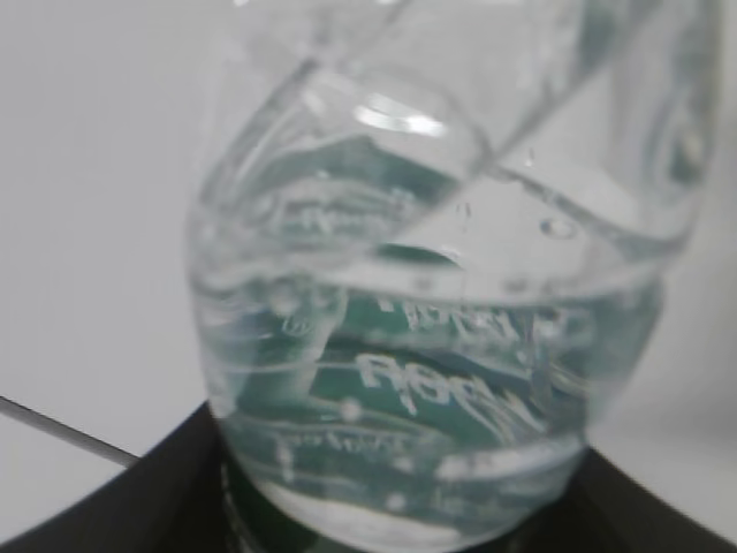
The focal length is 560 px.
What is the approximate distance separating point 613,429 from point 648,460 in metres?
0.018

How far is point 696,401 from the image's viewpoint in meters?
0.201

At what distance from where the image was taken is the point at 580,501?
78mm

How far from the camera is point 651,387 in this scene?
21.5 cm

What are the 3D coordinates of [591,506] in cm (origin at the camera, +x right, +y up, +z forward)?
(3.0, -3.3, 7.6)

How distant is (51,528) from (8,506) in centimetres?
30.2

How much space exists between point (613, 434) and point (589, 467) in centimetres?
14.7

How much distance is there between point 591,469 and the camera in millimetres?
85

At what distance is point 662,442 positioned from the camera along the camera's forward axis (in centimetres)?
20.1

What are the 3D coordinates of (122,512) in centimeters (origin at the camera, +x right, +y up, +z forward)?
(-3.1, -3.2, 7.2)

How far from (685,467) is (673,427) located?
0.014 meters

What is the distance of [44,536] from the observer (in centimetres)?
6.6

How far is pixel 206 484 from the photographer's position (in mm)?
86

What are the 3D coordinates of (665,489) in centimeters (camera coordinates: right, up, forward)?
(10.1, -7.9, 19.4)

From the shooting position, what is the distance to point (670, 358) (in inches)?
8.53

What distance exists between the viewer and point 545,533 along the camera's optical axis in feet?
0.292
